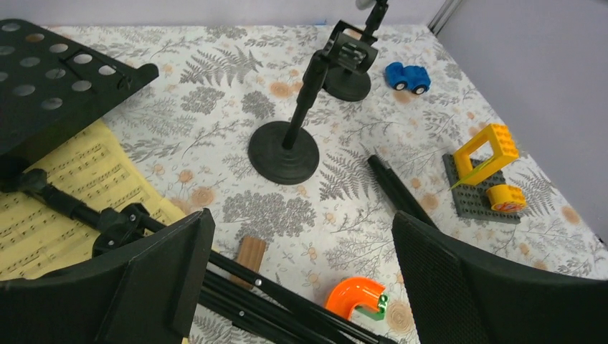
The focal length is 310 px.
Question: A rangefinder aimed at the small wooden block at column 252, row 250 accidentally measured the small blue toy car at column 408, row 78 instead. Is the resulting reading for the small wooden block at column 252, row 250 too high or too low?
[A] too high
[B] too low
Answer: [A] too high

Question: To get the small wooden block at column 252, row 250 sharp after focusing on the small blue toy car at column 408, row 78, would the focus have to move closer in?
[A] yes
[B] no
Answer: [A] yes

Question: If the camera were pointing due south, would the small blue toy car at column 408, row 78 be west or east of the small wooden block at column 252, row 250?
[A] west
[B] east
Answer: [A] west

